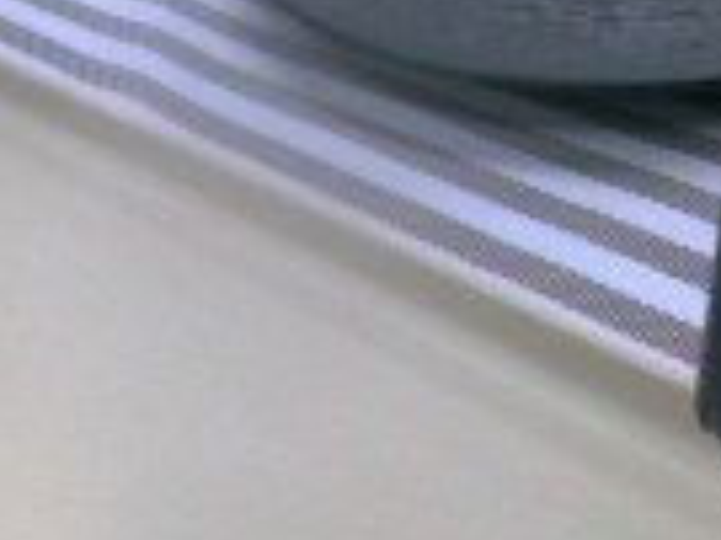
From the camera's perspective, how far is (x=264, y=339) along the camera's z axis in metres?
0.242

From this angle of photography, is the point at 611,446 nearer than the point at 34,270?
Yes

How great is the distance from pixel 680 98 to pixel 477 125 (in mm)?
54

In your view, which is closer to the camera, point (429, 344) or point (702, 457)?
point (702, 457)

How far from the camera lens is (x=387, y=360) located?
9.38 inches

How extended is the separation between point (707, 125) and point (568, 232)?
0.061 m

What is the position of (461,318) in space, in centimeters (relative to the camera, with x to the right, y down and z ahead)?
(2.0, 0.9, 24.4)

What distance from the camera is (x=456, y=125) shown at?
310 mm

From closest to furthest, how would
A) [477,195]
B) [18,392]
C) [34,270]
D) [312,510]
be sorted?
1. [312,510]
2. [18,392]
3. [34,270]
4. [477,195]

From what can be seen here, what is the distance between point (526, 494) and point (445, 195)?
0.306 ft

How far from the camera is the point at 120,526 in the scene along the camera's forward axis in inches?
8.10

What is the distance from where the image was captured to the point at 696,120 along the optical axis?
12.27 inches

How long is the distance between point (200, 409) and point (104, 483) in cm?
2.5

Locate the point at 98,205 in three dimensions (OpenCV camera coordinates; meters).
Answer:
(-0.064, -0.016, 0.278)

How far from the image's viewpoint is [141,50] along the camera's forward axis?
0.343m

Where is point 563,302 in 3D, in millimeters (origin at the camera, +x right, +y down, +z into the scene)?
(42, 6, 256)

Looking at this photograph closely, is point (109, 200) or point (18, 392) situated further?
point (109, 200)

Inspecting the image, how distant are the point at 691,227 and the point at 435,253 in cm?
5.9

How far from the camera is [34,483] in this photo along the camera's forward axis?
21.3 centimetres

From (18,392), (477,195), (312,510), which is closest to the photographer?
(312,510)

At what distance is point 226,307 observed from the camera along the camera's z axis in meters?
0.250

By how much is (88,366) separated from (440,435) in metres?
0.072

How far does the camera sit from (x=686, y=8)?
1.115 feet
